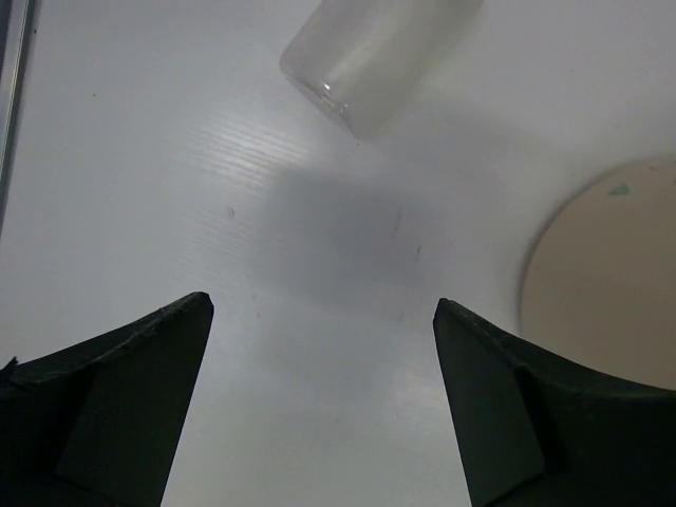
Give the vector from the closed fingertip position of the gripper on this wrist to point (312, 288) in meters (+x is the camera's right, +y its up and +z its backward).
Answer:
(-0.013, -0.007, -0.163)

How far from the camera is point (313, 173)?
29.1cm

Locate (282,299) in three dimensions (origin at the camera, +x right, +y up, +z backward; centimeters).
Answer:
(-4.2, -3.2, -31.4)

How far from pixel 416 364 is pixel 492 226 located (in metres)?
0.123

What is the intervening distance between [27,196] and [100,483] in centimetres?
28.4

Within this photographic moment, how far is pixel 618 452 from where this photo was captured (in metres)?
0.057

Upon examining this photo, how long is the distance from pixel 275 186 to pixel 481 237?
0.154 meters

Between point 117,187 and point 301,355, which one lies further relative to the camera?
point 301,355

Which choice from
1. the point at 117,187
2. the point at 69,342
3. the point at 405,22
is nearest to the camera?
the point at 405,22

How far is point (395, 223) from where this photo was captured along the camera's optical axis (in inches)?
11.86

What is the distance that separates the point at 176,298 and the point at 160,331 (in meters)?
0.218

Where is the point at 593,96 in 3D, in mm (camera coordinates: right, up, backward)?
(175, 111, -282)

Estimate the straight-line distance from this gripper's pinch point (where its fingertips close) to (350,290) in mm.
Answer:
165

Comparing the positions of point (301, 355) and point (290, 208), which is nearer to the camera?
point (290, 208)

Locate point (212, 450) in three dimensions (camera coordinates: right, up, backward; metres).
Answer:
(-0.105, -0.162, -0.346)

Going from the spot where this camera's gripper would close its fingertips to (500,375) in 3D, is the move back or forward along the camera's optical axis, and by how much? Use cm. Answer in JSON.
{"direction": "back", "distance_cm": 5.6}

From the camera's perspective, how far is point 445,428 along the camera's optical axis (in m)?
0.346

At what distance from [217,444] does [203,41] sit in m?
0.307

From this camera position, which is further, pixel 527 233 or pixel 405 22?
pixel 527 233

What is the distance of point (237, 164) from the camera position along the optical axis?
0.945 feet

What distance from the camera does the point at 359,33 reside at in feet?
0.882

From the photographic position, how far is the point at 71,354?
8.7 centimetres

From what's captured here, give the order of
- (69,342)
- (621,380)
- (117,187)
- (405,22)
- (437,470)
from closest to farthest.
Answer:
(621,380) → (405,22) → (117,187) → (69,342) → (437,470)

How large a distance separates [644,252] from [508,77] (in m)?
0.162

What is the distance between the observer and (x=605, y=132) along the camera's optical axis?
288 millimetres

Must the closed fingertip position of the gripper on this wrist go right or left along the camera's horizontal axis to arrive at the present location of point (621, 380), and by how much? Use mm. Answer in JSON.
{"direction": "right", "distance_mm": 61}

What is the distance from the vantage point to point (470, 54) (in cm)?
27.4
